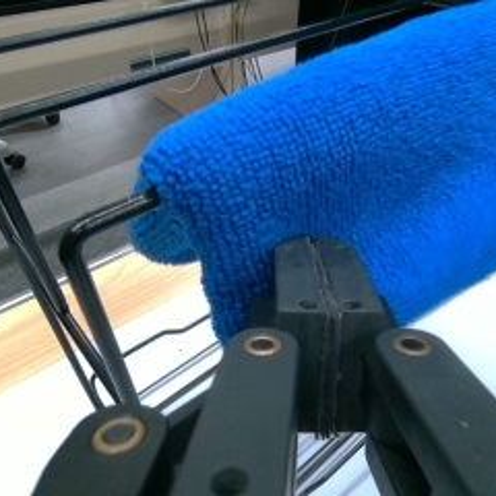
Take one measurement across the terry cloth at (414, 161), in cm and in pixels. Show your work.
Real size: about 8.5 cm
Edges: (361, 44), (470, 285)
Size in pixels = sqrt((470 - 361)^2 + (285 - 44)^2) = 265 px
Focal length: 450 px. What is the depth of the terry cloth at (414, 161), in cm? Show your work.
Distance from the camera = focal length * real size / size in pixels = 450 * 8.5 / 265 = 14.4 cm
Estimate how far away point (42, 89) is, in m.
1.238
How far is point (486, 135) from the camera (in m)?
0.141
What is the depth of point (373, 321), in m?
0.079
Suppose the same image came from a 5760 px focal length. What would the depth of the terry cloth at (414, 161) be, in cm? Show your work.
Distance from the camera = focal length * real size / size in pixels = 5760 * 8.5 / 265 = 184.8 cm
